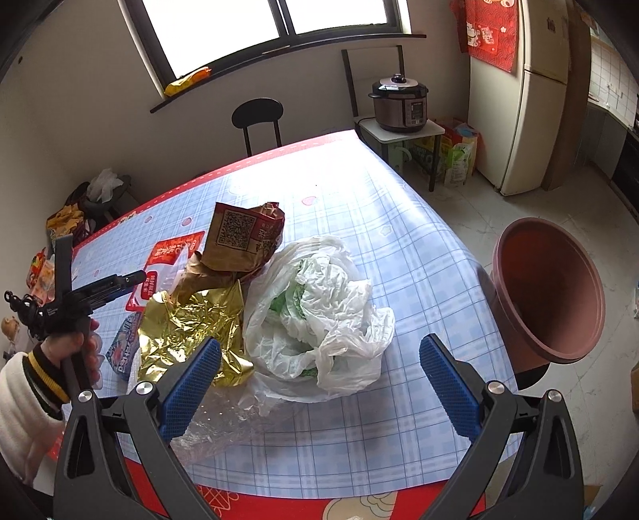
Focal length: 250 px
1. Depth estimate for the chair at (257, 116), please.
From where the picture was taken, the chair at (257, 116) is about 86.0 cm away.
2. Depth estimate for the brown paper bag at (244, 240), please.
From where the picture was taken, the brown paper bag at (244, 240) is about 24.8 cm away.
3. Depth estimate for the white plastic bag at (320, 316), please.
From where the picture was taken, the white plastic bag at (320, 316) is about 18.9 cm away.
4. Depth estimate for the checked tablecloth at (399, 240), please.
From where the picture was taken, the checked tablecloth at (399, 240) is about 29.5 cm away.
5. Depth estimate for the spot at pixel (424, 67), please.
From where the picture was taken, the spot at pixel (424, 67) is about 101.8 cm away.
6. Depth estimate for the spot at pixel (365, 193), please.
From where the picture was taken, the spot at pixel (365, 193) is about 37.3 cm away.
